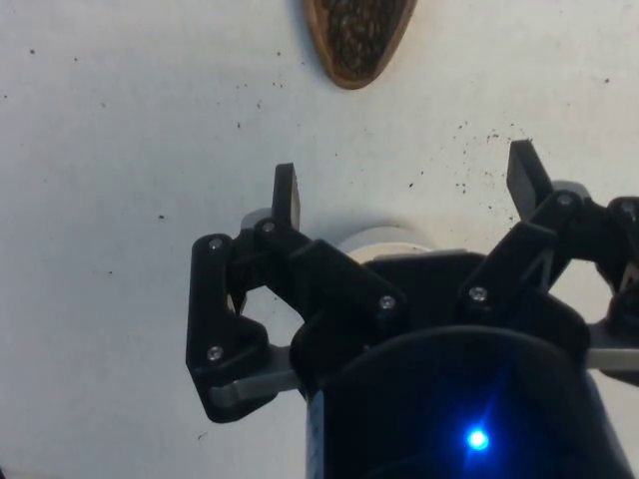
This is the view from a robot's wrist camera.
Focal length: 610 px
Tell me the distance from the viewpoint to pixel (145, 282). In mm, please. 518 mm, roughly.
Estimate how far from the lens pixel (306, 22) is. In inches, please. It's roughly 15.6 in from the lens.
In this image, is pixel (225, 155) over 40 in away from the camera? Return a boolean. False
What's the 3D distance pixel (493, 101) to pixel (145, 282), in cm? Approximately 31.4 cm.
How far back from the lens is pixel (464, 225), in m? 0.490 m, roughly.
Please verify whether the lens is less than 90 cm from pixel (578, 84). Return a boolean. True
